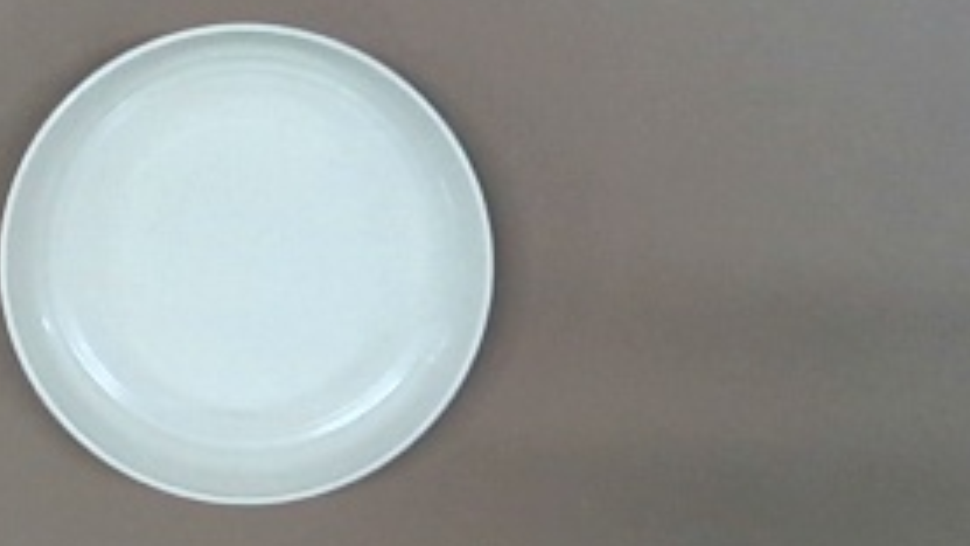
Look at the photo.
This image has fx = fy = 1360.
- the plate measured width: 20 centimeters
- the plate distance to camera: 56 centimeters
